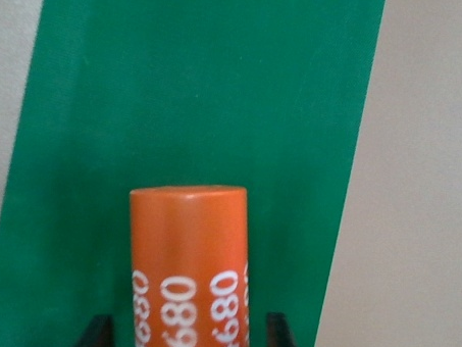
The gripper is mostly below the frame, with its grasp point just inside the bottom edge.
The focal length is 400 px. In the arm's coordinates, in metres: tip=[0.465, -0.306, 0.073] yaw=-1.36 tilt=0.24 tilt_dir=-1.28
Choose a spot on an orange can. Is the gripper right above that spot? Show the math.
Orange can: at (191, 302)
Where the gripper would land: (190, 332)
Gap right in the picture ≈ -0.006 m
Gap up in the picture ≈ 0.027 m
Picture right, in the arm's axes = (cos(yaw), sin(yaw)) = (cos(-1.36), sin(-1.36)) = (0.209, -0.978)
Picture up, in the arm's axes = (-sin(yaw), cos(yaw)) = (0.978, 0.209)
Move = gap right * picture right + gap up * picture up = -0.006 * (0.209, -0.978) + 0.027 * (0.978, 0.209) = (0.025, 0.012) m
New position = tip + move = (0.465, -0.306) + (0.025, 0.012) = (0.490, -0.294) m
Distance to move = sqrt(0.025^2 + 0.012^2) = 0.028 m
Lined up (within 0.02 m)? 0.028 >= 0.02, so no
